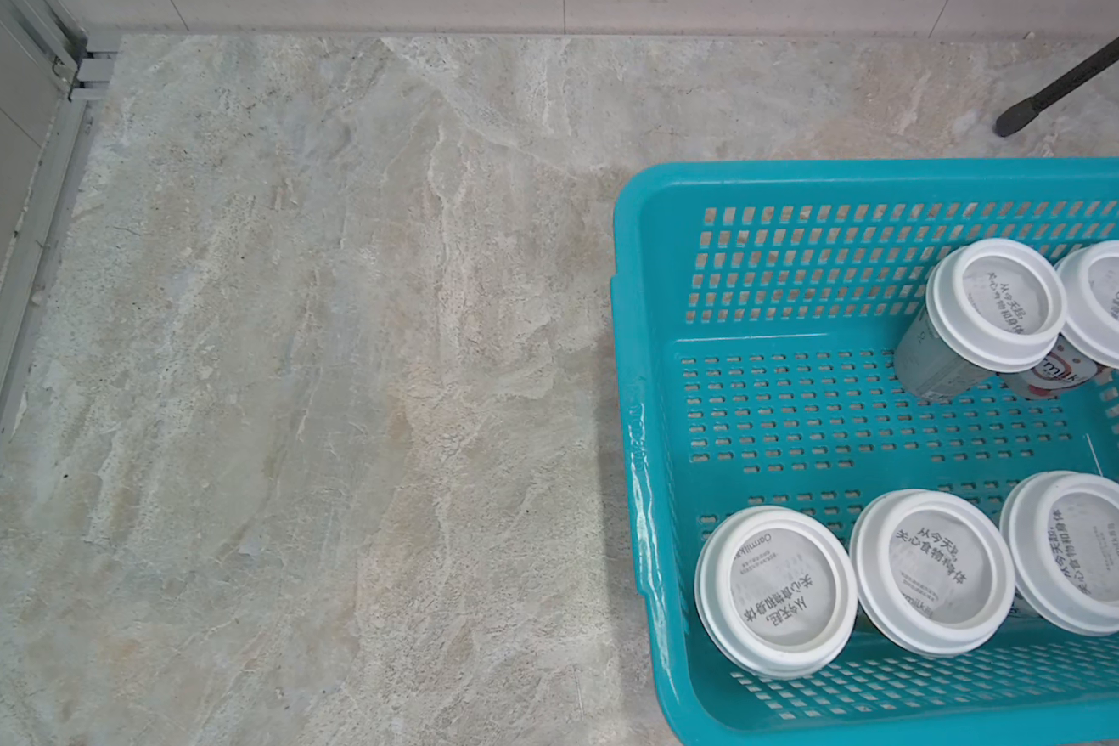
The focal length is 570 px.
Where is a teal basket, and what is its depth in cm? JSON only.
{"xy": [774, 258], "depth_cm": 32.7}
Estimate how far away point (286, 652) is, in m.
0.296
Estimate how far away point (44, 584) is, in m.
0.299
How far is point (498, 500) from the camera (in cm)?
33.0
